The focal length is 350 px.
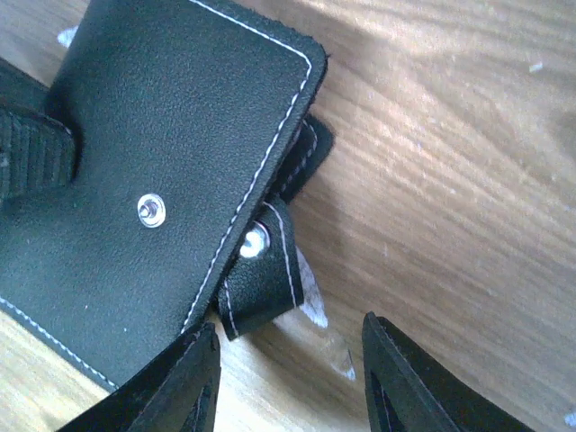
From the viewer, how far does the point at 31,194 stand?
9.8 cm

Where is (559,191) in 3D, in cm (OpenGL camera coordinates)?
(6.4, 0.6, -8.3)

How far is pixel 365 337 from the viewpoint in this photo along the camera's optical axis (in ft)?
0.308

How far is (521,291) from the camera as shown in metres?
0.087

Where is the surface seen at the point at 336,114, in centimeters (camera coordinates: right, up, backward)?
(1.3, 2.8, -9.5)

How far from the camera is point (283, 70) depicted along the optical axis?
0.079 m

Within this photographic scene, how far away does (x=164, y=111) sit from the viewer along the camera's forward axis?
0.285 ft

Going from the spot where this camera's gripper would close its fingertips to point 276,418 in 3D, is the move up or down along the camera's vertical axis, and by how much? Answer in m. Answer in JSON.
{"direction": "down", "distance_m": 0.028}

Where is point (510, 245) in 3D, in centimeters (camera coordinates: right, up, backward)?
(5.5, -0.7, -8.6)

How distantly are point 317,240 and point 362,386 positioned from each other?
0.043 m

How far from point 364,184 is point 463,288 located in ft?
0.122

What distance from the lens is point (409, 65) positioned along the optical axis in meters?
0.090

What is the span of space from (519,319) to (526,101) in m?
0.054

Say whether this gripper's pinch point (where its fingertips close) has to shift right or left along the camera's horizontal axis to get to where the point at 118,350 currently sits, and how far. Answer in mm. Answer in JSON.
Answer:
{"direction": "left", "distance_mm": 46}

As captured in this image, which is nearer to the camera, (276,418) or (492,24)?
(492,24)

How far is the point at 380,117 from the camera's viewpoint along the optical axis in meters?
0.092

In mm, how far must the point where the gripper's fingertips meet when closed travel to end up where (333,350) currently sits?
14

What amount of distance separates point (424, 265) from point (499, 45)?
5.7 cm

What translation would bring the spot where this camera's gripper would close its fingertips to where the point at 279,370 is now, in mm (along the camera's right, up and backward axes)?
(-3, -13, -10)

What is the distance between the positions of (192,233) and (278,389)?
56 mm

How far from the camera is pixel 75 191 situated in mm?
95

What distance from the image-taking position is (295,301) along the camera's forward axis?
93 mm

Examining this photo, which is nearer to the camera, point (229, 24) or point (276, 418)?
point (229, 24)

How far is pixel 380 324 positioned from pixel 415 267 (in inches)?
0.71

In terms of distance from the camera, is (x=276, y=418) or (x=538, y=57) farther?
(x=276, y=418)
